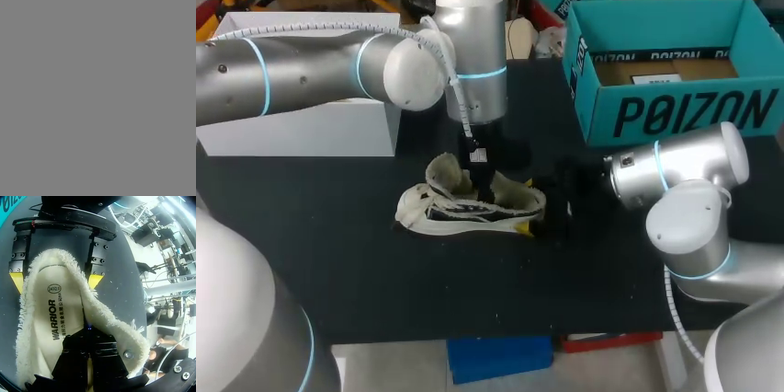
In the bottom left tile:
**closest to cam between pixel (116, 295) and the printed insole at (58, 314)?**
the printed insole at (58, 314)

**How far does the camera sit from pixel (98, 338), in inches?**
3.1 in

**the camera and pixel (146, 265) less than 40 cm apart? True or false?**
false

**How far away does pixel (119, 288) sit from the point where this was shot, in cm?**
17.3 cm

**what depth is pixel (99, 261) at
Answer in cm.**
10.6 cm

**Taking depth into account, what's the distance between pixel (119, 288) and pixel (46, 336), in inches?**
6.1 in

